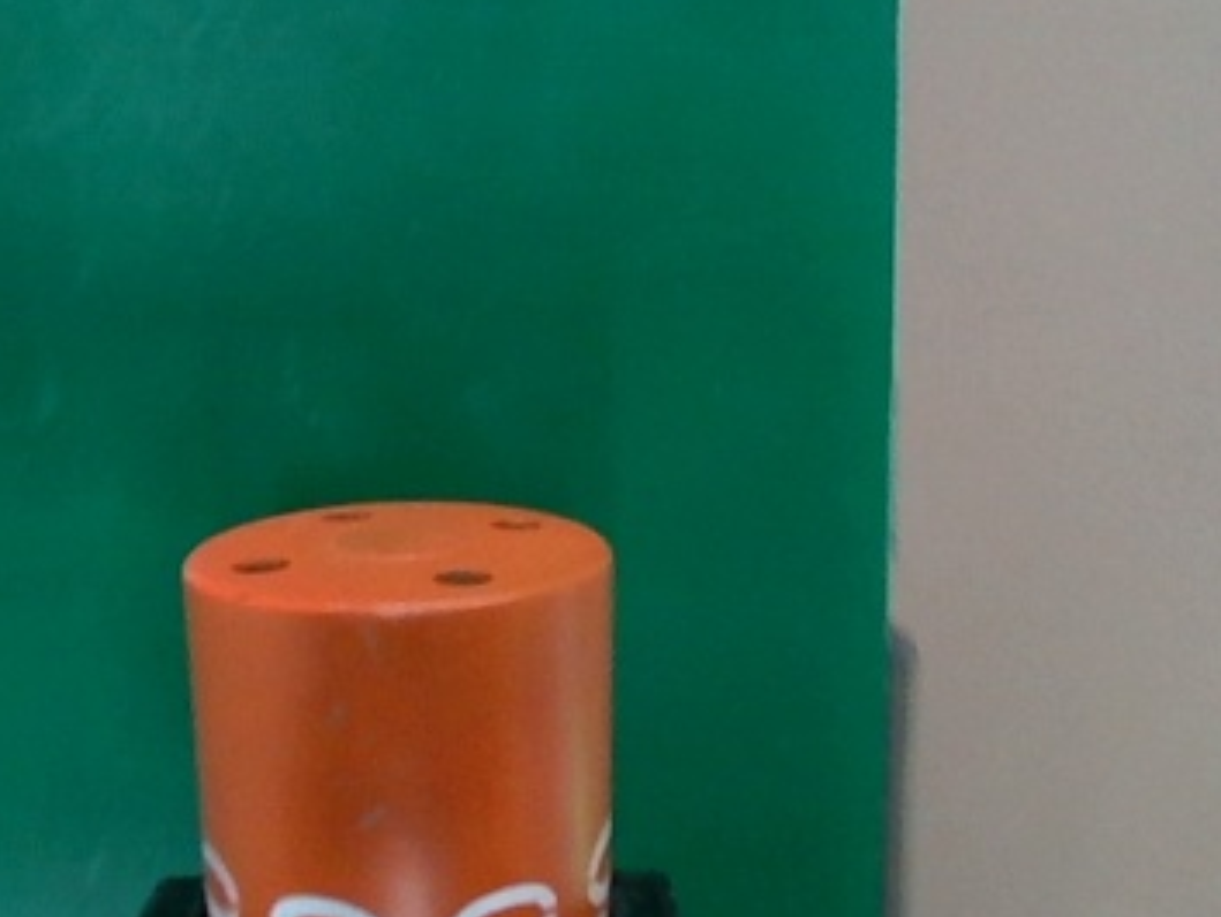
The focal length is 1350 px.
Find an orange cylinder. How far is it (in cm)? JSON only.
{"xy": [399, 659], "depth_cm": 12.5}
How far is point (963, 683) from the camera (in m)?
0.306
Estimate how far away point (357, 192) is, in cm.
19.1
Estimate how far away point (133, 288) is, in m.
0.187
